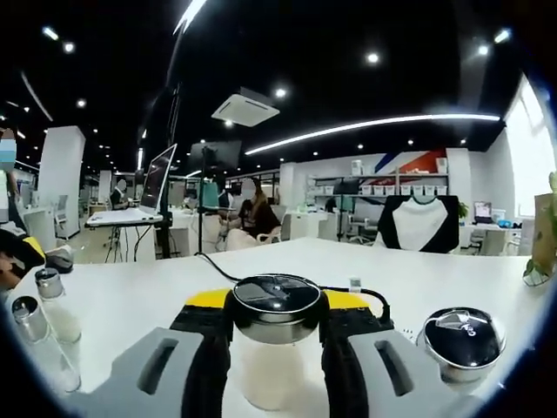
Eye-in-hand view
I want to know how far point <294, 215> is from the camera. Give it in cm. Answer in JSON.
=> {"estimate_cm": 339}
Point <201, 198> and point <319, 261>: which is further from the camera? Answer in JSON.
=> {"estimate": "point <201, 198>"}
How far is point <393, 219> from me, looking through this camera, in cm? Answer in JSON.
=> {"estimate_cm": 82}
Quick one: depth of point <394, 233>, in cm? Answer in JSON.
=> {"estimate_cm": 78}
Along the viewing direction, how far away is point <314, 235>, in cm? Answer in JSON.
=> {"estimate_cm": 342}
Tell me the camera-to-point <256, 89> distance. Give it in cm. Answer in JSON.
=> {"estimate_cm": 273}
